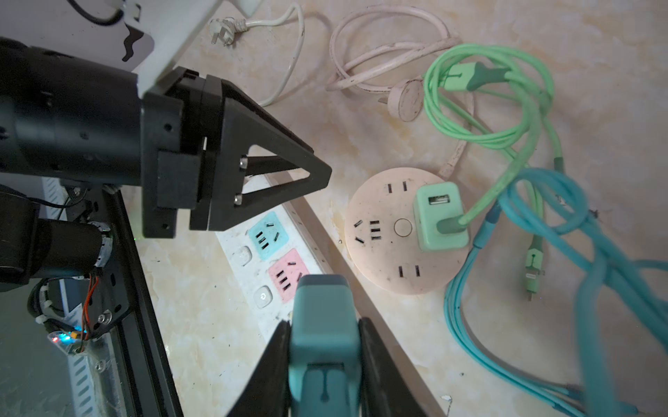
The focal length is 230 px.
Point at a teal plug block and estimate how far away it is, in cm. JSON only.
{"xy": [321, 307], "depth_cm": 9.5}
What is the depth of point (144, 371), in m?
0.262
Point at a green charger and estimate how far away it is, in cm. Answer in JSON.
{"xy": [438, 216], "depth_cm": 14.9}
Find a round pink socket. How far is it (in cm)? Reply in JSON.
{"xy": [382, 246], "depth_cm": 19.7}
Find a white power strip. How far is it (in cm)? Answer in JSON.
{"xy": [268, 246], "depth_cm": 22.4}
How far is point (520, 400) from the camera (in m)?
0.174
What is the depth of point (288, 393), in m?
0.079
